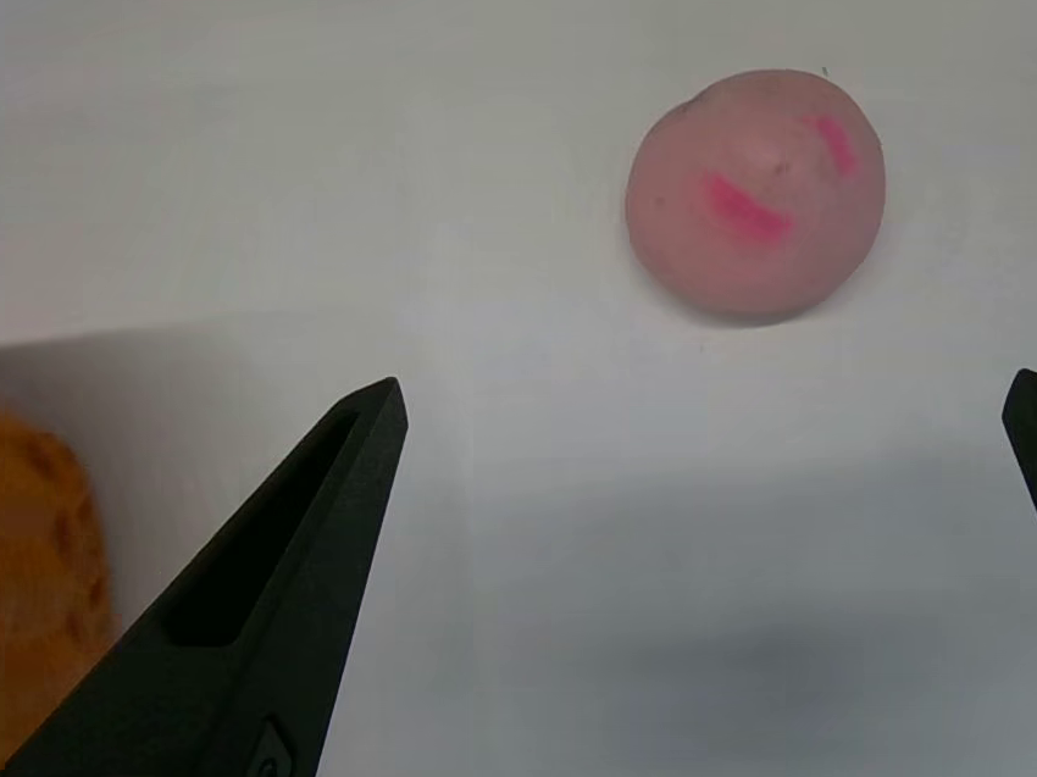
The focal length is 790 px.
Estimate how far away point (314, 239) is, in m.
0.236
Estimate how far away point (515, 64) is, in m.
0.236
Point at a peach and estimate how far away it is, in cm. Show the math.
Pixel: (754, 192)
Opposite edges: (645, 270), (872, 126)
Size in the image = √((872 - 645)² + (270 - 126)²) = 269 px
Actual size ≈ 6.9 cm
Depth = focal length · actual size / size in the image = 790 · 6.9 / 269 = 20.3 cm
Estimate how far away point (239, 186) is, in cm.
23.7
